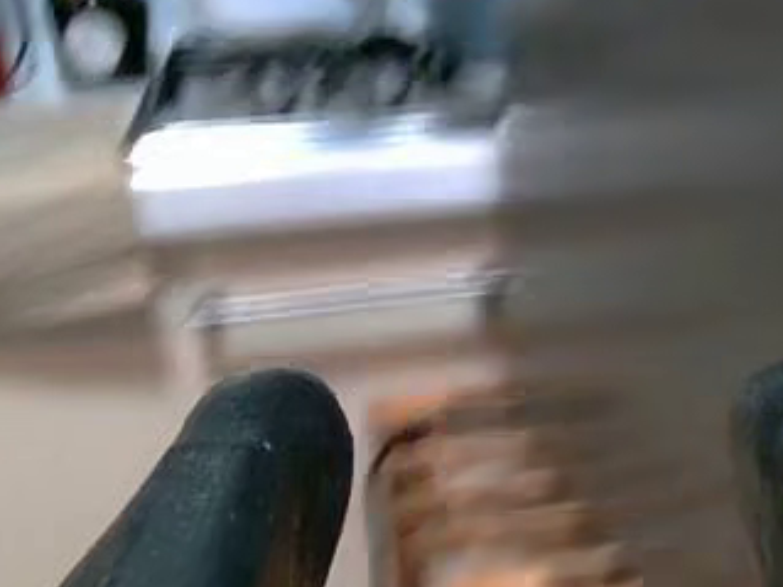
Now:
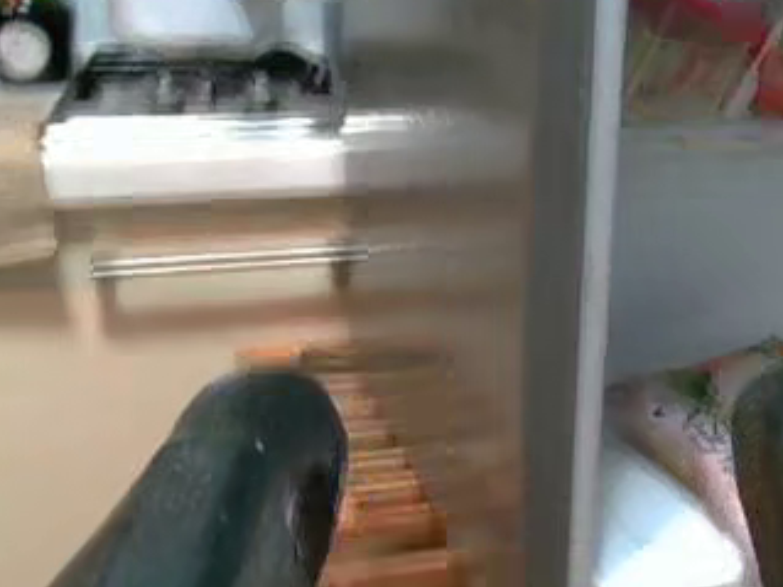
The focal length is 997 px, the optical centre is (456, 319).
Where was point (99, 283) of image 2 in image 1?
[202, 331]
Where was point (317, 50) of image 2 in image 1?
[427, 31]
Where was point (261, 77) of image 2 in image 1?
[386, 67]
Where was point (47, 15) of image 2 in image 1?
[120, 4]
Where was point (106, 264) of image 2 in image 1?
[210, 307]
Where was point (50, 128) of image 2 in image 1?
[135, 143]
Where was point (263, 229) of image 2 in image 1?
[396, 255]
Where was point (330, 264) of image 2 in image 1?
[478, 297]
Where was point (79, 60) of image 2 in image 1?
[159, 54]
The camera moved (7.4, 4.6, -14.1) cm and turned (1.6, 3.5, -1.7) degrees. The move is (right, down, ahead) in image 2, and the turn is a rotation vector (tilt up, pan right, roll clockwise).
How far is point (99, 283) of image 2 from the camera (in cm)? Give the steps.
Match in image 1: (202, 331)
Lens distortion: small
With the camera's turn undone = (202, 331) rotated by (-1.6, -3.5, 1.7) degrees = (135, 351)
Shift in y = 351 - 283 = 68 px
Pixels from centre = 351 - 319 = 32 px
Depth = (focal length × move down - pixels from centre × move ahead) / shift = (997 × 4.6 - 32 × (-14.1)) / 68 = (4586.2 - (-451.2)) / 68 = 5037.4 / 68 = 74.1 cm
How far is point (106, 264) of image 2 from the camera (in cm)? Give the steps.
Match in image 1: (210, 307)
Lens distortion: small
With the camera's turn undone = (210, 307) rotated by (-1.6, -3.5, 1.7) degrees = (144, 327)
Shift in y = 327 - 264 = 63 px
Pixels from centre = 327 - 319 = 8 px
Depth = (focal length × move down - pixels from centre × move ahead) / shift = (997 × 4.6 - 8 × (-14.1)) / 63 = (4586.2 - (-112.8)) / 63 = 4699 / 63 = 74.6 cm
